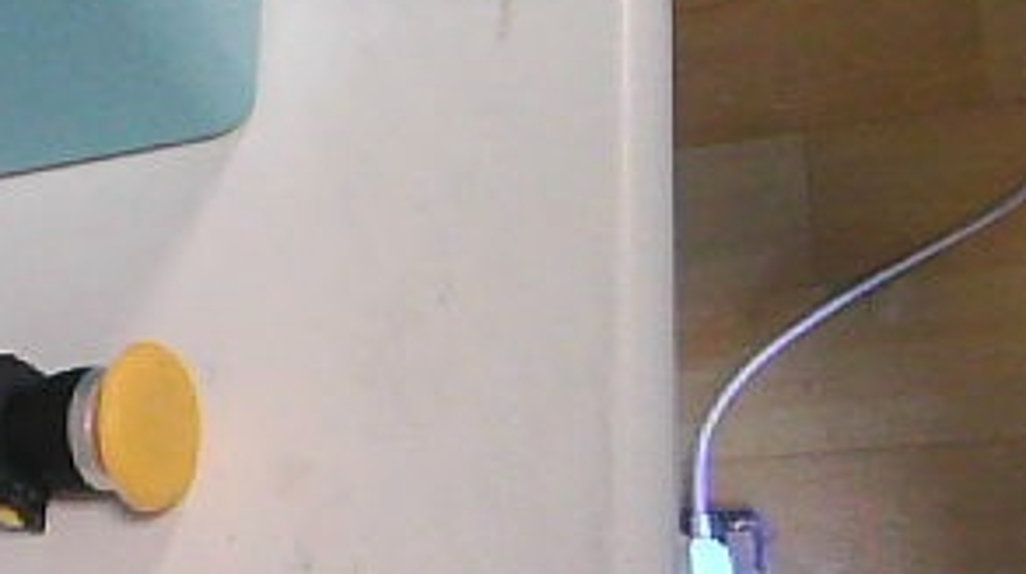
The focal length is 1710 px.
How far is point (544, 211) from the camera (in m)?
0.40
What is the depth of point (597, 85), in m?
0.41
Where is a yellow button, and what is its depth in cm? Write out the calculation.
Pixel: (145, 411)
Opposite edges: (147, 344), (147, 512)
Size in the image = 512 - 344 = 168 px
Real size: about 3.8 cm
Depth = focal length * real size / size in the image = 1710 * 3.8 / 168 = 38.7 cm
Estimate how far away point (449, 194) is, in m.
0.41
